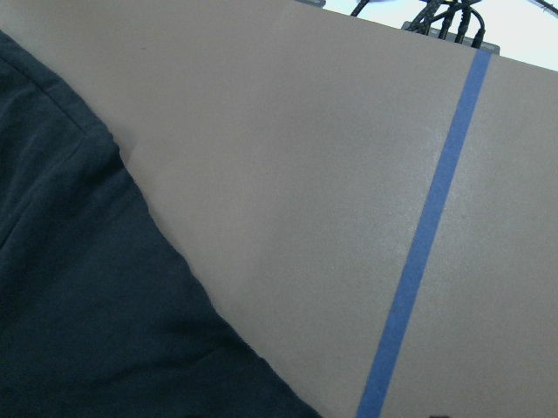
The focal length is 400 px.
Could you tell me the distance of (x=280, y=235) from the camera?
0.724 ft

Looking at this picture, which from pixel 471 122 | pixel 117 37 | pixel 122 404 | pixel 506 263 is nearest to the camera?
pixel 122 404

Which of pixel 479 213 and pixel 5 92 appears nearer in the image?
pixel 479 213

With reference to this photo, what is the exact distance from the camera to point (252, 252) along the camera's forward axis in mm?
217

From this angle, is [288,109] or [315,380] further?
[288,109]

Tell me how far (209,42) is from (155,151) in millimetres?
91

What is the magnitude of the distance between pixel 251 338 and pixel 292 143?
0.115 m

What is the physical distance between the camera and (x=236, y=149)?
0.243 m

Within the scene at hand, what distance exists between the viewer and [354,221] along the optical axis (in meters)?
0.223

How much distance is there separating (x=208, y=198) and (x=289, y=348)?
0.094m

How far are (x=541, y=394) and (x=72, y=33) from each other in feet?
1.172

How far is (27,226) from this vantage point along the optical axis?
21.9cm

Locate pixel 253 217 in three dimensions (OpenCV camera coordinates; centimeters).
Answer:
(-1.5, 0.5, 22.5)

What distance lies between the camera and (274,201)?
22.9 cm

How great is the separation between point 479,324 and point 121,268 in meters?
0.185

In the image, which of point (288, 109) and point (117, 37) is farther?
point (117, 37)

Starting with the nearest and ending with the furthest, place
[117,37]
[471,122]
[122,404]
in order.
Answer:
[122,404] < [471,122] < [117,37]

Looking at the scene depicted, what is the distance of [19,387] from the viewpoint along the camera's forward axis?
0.192 metres

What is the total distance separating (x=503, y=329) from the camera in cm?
19.7

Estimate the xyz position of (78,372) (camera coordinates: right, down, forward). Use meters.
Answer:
(-0.097, 0.080, 0.195)

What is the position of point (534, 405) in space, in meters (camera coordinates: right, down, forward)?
(0.117, 0.091, 0.184)

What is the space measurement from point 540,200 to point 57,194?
270 millimetres

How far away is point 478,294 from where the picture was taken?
204 millimetres
